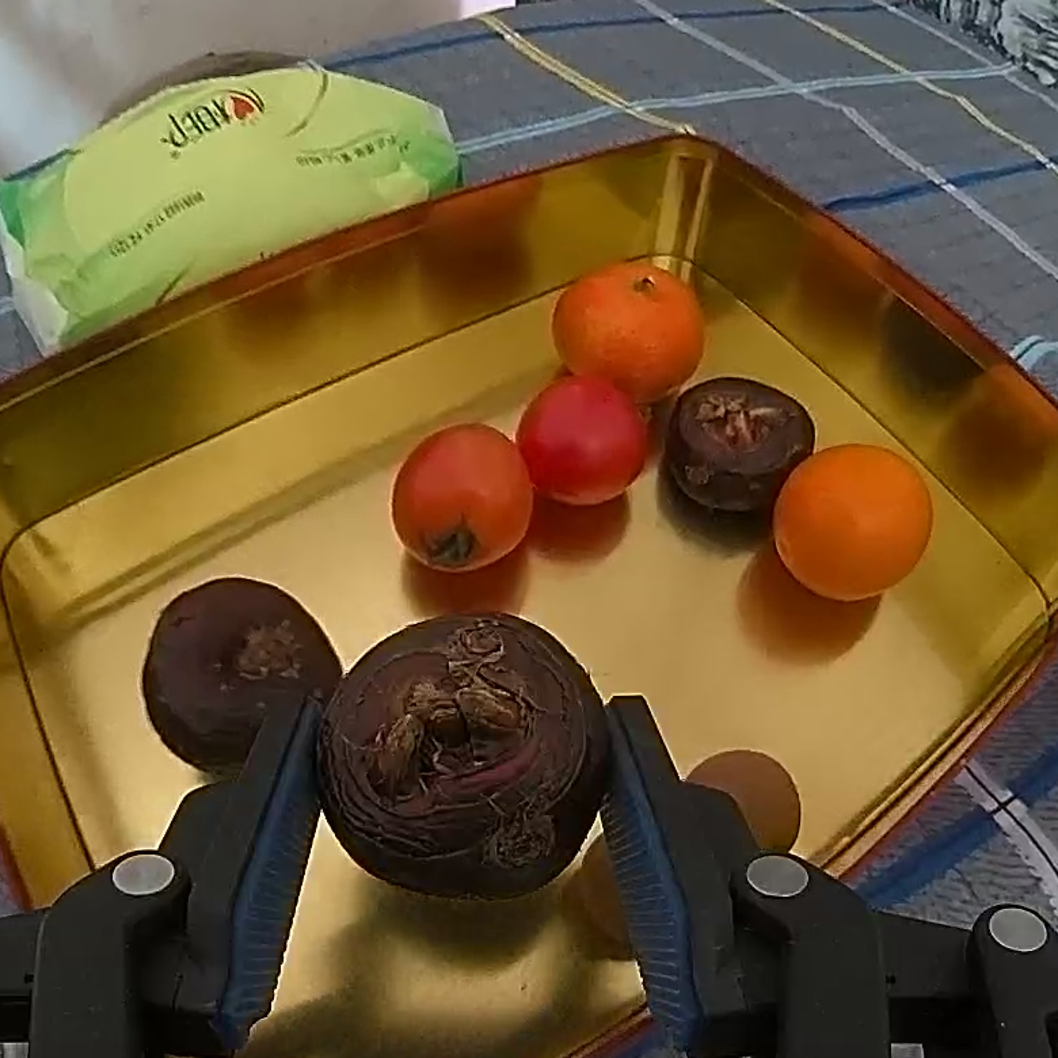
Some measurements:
> Which direction, right or left as seen by the camera, moves the dark brown fruit @ column 463, row 750 horizontally farther from the small orange @ column 855, row 512?
left
> If the image were rotated 180 degrees in its own plane, which side of the small orange @ column 855, row 512 would the dark brown fruit @ column 463, row 750 be on, left or right?
right
